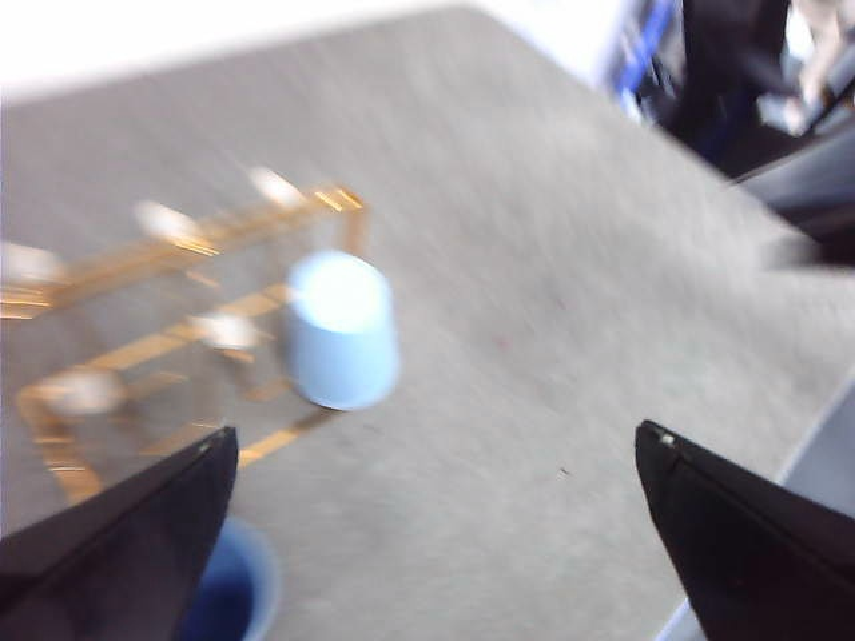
The left-right offset of the pale blue cup at (342, 337) with respect to the end effector is 6.2 centimetres left.
Ignoring sideways offset, the pale blue cup at (342, 337) is ahead of the fingertips along the tool axis by 25.0 centimetres.
